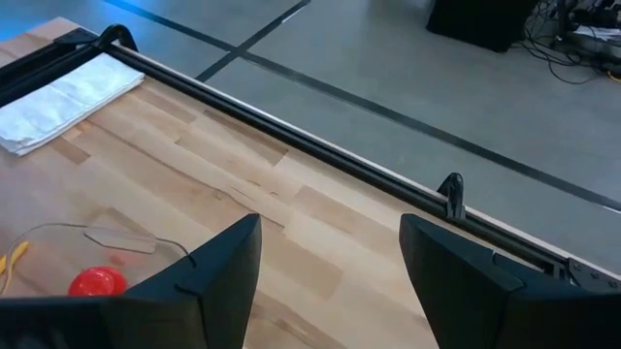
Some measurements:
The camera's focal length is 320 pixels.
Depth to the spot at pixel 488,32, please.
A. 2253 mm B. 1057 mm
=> A. 2253 mm
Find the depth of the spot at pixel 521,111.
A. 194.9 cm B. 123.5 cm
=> A. 194.9 cm
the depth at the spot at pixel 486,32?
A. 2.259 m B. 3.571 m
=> A. 2.259 m
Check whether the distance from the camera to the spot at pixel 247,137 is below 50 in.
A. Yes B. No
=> A. Yes
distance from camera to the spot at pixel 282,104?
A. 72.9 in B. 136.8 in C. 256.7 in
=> A. 72.9 in
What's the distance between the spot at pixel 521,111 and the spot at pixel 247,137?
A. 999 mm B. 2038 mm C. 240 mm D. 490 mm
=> B. 2038 mm
